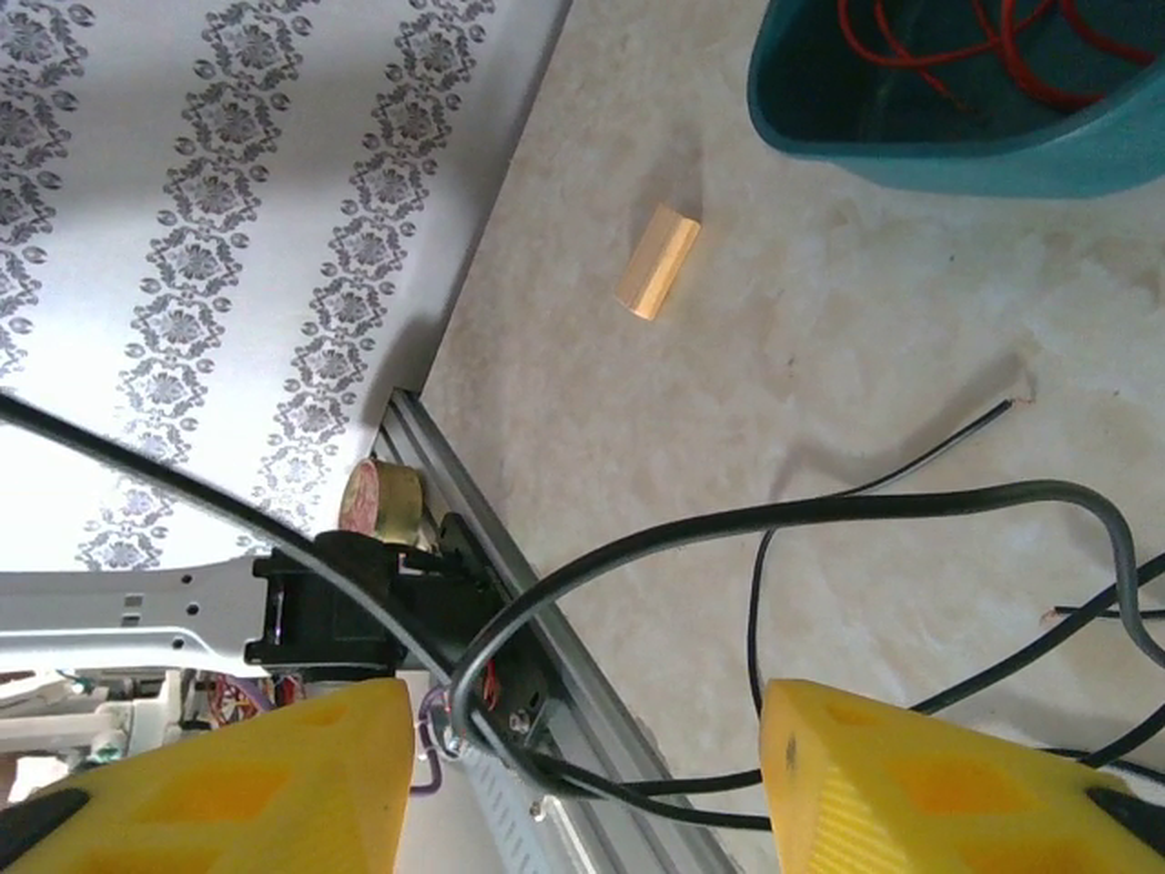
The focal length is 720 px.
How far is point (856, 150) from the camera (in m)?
0.24
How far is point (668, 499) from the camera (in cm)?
37.7
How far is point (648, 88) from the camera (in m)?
0.46
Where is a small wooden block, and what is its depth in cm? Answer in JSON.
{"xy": [668, 235], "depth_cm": 39.6}
